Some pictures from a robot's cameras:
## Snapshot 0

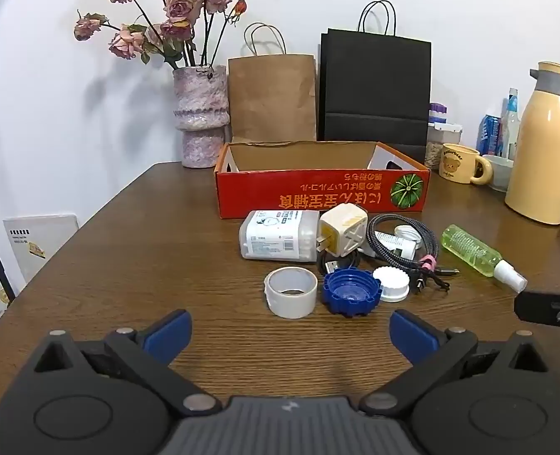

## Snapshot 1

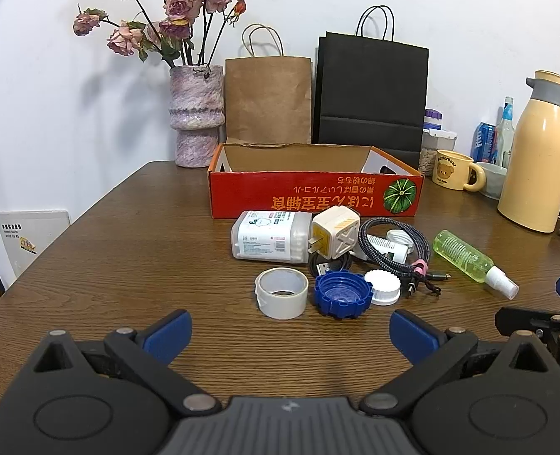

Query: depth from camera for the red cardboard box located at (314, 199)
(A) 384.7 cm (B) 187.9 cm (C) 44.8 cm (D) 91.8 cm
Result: (C)
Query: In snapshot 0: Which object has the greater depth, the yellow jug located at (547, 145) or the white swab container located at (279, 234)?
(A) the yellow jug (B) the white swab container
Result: (A)
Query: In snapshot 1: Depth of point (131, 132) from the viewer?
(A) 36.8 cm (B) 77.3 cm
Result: (B)
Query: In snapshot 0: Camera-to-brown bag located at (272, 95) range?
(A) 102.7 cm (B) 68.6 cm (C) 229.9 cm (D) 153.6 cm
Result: (B)
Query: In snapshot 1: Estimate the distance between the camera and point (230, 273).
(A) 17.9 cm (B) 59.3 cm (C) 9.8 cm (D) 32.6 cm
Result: (D)
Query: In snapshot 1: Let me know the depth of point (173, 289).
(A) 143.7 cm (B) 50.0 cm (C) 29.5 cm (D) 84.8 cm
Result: (C)
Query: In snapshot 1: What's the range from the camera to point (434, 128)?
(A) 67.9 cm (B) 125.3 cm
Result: (A)
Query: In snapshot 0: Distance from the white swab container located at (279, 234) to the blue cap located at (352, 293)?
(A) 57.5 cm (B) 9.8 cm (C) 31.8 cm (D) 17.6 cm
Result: (B)
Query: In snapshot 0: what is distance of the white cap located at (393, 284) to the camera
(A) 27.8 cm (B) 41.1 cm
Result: (A)
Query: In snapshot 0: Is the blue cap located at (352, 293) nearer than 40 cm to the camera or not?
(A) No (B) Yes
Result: (B)
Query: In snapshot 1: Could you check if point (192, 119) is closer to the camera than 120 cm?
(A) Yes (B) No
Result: (A)
